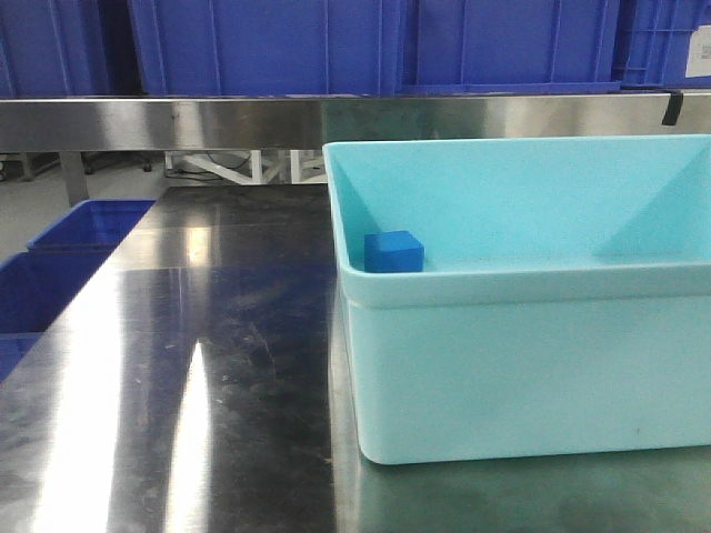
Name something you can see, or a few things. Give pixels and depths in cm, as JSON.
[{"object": "blue crate", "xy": [180, 48], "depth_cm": 68.0}]
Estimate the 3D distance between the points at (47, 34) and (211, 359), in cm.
52.9
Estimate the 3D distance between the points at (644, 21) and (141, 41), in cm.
71.9
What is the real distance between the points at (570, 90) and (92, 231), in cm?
119.5
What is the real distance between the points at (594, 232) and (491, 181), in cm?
10.4
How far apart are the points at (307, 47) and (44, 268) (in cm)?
73.4
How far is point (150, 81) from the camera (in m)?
0.696
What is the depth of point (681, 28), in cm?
81.4
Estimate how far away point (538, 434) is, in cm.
24.8
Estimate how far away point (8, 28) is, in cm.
64.2
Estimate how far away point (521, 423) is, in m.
0.245
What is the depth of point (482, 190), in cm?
43.7
